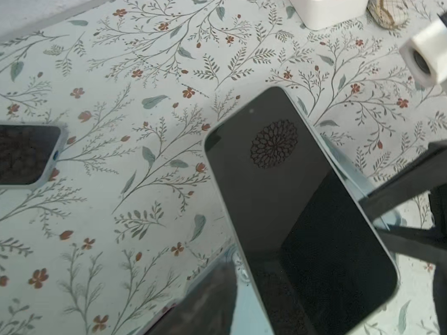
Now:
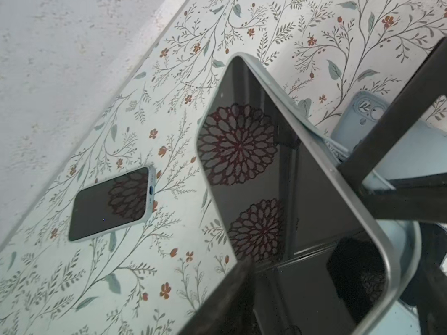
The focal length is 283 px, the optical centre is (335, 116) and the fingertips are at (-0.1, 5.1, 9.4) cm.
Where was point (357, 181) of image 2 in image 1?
[374, 219]
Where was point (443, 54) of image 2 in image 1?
out of view
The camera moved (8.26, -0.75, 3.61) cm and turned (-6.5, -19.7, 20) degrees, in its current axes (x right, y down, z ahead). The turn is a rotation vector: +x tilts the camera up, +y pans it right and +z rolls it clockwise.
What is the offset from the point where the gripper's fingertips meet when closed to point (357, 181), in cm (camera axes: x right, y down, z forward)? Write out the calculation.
Same point in image 1: (374, 219)
Lens distortion: small
Corrected for the turn = (374, 219) rotated by (6.5, 19.7, -20) degrees = (510, 156)
Disparity in x = 510 - 357 = 153 px
Pixels from centre = 510 - 335 = 175 px
Depth = (focal length * move right - pixels from centre * move ahead) / disparity = (283 * 8.26 - 175 * 3.61) / 153 = (2337.58 - 631.75) / 153 = 1705.83 / 153 = 11.1 cm
Right of the camera: about 0.9 cm
Down from the camera: about 2.4 cm
Offset = (right, down, depth) - fingertips = (0.9, 2.4, 11.1) - (-0.1, 5.1, 9.4) = (1.0, -2.7, 1.7) cm
Between the fingers? no
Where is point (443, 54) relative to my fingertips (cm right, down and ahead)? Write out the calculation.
Same point in image 1: out of view, so can't triangulate
Estimated depth: about 8.7 cm
Right of the camera = (x - centre x) * depth / focal length = (443 - 335) * 8.7 / 283 = 3.3 cm
Down from the camera = (y - centre y) * depth / focal length = (54 - 116) * 8.7 / 283 = -1.9 cm
Offset = (right, down, depth) - fingertips = (3.3, -1.9, 8.7) - (-0.1, 5.1, 9.4) = (3.4, -7.0, -0.7) cm
Between the fingers? no
